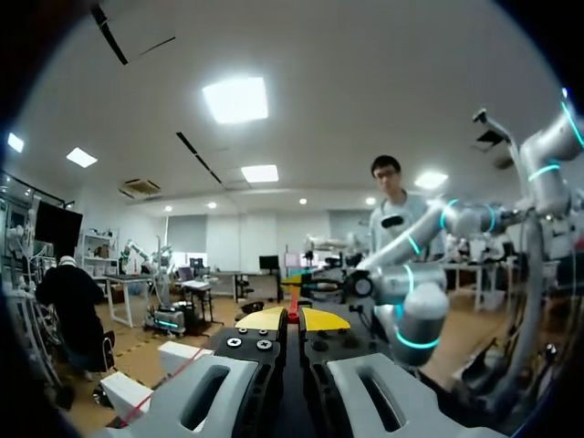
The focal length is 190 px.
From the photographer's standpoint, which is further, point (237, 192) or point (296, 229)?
point (296, 229)

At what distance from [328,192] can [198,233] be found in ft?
12.323

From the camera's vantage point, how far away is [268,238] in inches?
201.04

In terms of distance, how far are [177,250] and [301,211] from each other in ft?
12.791

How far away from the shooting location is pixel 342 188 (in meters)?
4.077

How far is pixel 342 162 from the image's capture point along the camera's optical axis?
308.1cm

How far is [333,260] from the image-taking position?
4038 millimetres

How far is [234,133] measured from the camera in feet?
7.027

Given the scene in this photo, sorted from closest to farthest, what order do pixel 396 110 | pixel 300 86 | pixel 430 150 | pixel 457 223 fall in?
1. pixel 457 223
2. pixel 300 86
3. pixel 396 110
4. pixel 430 150

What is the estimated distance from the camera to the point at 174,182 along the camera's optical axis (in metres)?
3.268

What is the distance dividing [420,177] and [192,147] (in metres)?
4.370

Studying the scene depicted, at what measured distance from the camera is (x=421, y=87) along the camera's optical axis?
1.247 meters

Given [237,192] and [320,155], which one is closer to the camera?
[320,155]

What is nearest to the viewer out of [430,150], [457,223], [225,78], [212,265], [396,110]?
[457,223]

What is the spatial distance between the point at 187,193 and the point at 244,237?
192.7cm

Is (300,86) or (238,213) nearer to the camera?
(300,86)

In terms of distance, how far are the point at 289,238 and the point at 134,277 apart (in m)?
3.816

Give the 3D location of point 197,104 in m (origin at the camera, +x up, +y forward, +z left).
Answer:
(1.254, 1.518, 1.020)

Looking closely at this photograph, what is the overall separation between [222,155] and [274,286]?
3.295 metres

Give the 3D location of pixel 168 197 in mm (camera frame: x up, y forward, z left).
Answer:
(673, 3868, 3060)

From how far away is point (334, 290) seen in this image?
0.394 meters

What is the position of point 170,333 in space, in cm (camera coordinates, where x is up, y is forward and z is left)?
(-145.1, 188.8, 169.4)

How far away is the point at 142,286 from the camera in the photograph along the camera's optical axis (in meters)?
3.734
